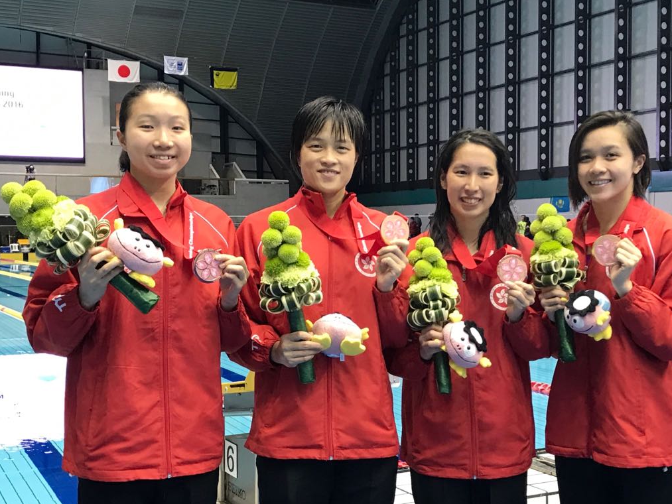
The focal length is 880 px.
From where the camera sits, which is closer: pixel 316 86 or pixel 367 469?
pixel 367 469

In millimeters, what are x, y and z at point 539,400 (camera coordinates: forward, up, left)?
(7234, -1240, -1702)

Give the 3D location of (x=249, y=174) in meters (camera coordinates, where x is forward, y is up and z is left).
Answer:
(35.40, 3.08, 3.39)

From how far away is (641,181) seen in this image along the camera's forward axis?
2.49 metres

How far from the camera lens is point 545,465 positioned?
4.16 m

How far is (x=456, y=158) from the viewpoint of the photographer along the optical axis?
7.85 ft

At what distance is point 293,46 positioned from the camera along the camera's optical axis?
32.6m

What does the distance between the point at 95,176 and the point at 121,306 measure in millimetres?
29721

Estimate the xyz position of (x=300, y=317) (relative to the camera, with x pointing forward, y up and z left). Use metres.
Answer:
(2.10, -0.16, 0.08)

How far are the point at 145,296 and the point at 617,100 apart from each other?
21125mm

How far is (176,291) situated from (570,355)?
1034 mm

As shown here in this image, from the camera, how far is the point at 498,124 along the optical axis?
84.0 ft

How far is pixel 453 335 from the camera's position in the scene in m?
2.19

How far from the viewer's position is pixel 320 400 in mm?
2227

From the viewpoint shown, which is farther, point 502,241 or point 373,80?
point 373,80

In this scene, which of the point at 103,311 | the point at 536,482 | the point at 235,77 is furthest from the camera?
the point at 235,77

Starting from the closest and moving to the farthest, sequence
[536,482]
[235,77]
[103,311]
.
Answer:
1. [103,311]
2. [536,482]
3. [235,77]

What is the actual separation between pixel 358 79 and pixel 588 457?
32037 mm

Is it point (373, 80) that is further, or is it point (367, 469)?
point (373, 80)

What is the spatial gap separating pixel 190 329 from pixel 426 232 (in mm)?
762

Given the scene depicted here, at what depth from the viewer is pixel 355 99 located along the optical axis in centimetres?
3348

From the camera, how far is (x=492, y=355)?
2362 millimetres

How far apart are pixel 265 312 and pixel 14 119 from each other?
29.8m
